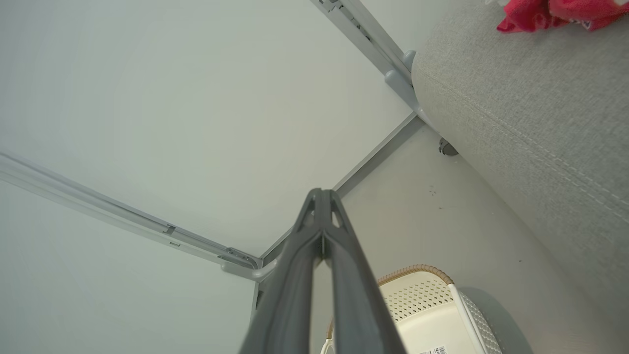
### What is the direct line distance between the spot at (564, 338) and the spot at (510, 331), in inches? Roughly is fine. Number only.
3

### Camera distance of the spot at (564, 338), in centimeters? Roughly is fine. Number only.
33

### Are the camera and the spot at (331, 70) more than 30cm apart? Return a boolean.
True

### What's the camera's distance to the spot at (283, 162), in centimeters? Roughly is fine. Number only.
85

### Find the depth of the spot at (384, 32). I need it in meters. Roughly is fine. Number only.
0.64

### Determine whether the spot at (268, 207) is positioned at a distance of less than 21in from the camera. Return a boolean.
False

